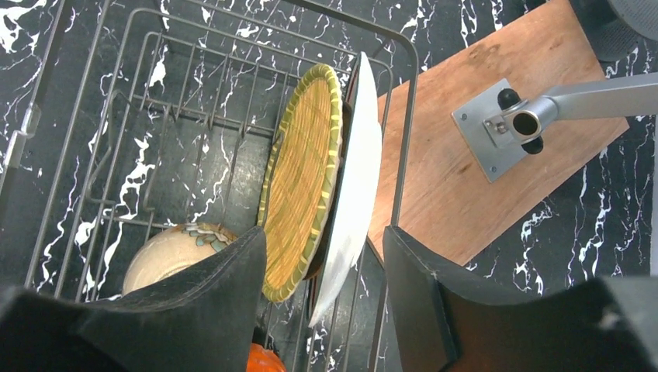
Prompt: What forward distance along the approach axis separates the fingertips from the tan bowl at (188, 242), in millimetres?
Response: About 56 mm

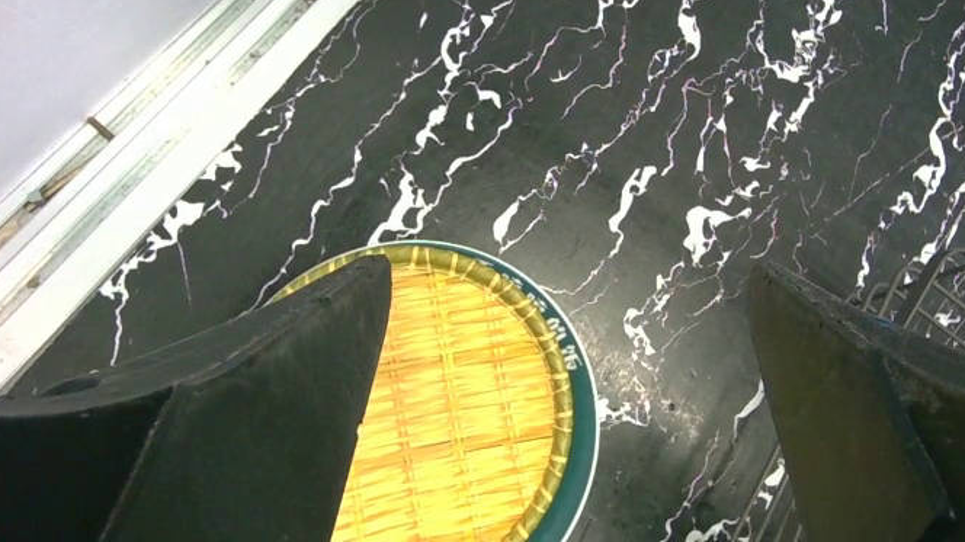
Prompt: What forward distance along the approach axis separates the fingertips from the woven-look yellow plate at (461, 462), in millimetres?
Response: About 23 mm

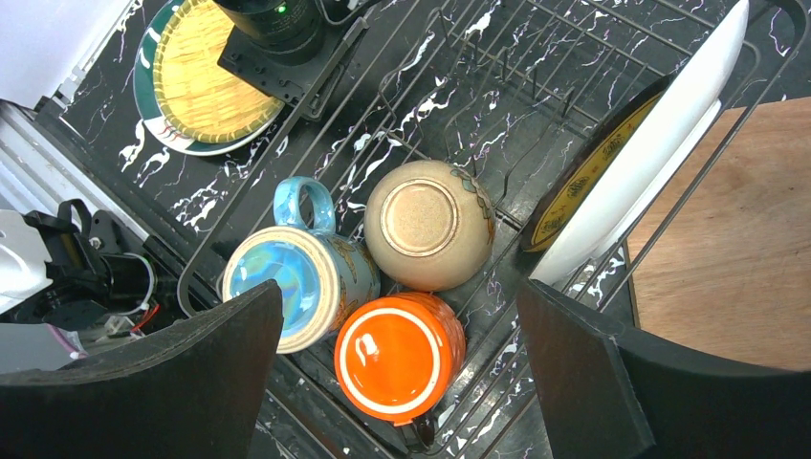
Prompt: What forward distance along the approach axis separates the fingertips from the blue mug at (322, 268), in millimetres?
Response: About 74 mm

